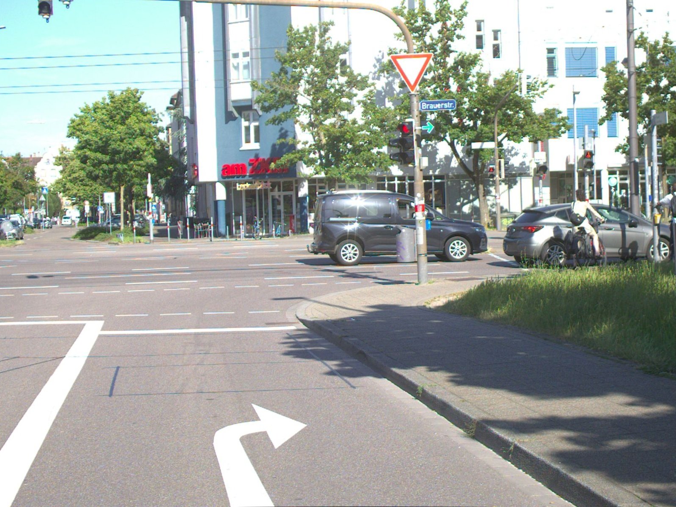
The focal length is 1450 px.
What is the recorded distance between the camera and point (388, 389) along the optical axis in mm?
12749

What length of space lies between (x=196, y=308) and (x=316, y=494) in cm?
1636

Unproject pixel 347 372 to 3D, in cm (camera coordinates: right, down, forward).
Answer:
(9, 116, 1430)

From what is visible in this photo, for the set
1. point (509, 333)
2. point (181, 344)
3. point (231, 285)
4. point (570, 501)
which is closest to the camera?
point (570, 501)

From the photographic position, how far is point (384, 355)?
1457cm

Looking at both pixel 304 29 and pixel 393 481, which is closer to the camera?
pixel 393 481

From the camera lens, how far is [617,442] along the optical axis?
8809 mm

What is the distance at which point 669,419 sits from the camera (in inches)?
369

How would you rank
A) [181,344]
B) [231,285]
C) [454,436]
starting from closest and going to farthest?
[454,436] < [181,344] < [231,285]

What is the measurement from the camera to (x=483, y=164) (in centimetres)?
7808

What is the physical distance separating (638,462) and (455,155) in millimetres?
70276

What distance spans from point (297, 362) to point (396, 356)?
53.5 inches

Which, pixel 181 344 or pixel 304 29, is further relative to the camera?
pixel 304 29

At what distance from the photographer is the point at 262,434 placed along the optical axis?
10304 millimetres

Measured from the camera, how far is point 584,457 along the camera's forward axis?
8.42m

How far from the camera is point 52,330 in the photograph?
2013 cm

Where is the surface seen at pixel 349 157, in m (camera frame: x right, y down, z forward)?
(0.51, -4.35, 66.13)

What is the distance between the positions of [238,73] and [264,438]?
68.3 metres

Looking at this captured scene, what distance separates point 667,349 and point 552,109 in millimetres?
66665

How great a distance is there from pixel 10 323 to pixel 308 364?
312 inches

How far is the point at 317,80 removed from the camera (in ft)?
249

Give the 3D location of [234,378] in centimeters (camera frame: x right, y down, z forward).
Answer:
(-100, 120, 1392)

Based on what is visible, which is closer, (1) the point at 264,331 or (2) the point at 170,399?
(2) the point at 170,399
